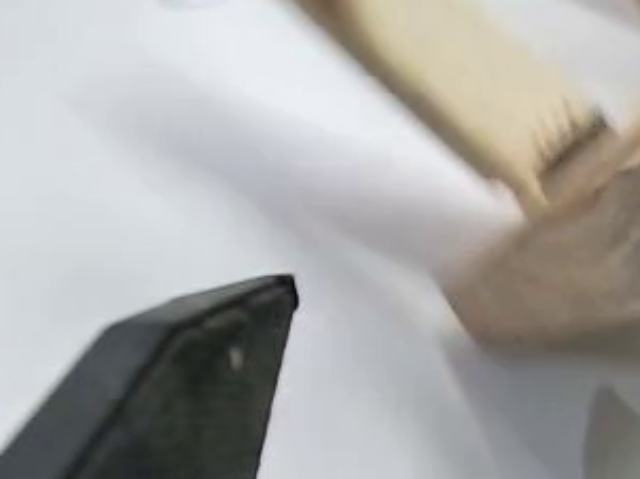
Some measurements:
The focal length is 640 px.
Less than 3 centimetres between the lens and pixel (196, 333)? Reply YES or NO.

NO

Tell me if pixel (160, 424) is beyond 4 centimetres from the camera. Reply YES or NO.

YES

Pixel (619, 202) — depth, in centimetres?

9.4 centimetres

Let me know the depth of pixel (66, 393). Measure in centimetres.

6.6 centimetres

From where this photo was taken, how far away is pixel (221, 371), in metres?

0.080 metres

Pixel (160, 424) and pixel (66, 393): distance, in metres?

0.009 metres

